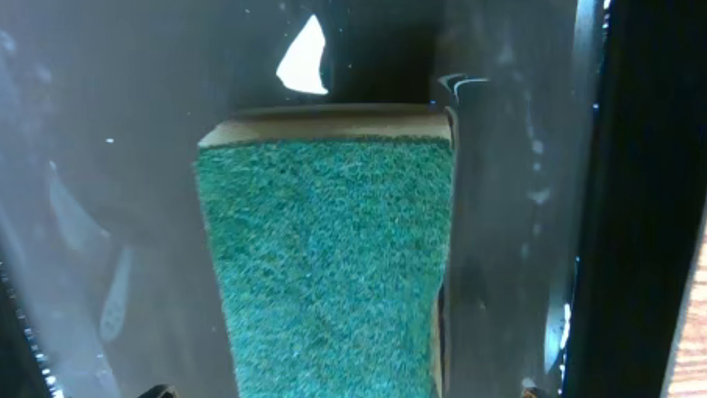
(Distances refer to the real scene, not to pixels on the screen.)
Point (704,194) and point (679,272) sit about 0.7 in from each other.
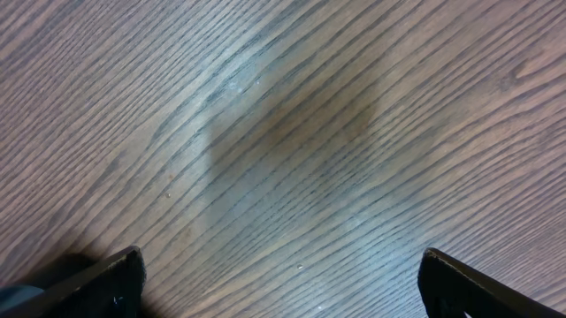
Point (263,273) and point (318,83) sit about 5.6 in from each other.
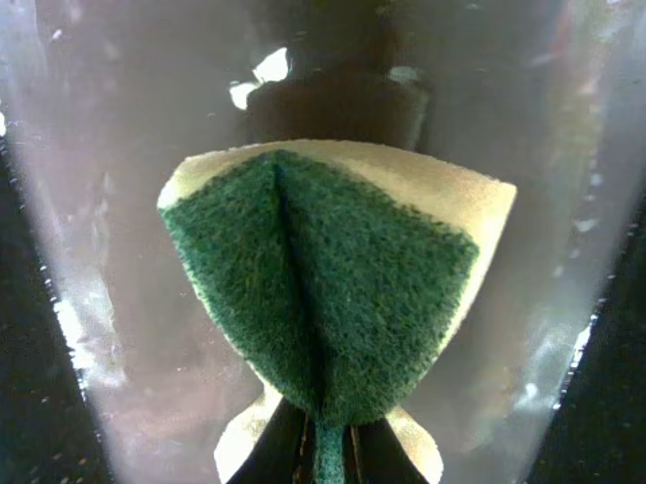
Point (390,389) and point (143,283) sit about 3.7 in from each other.
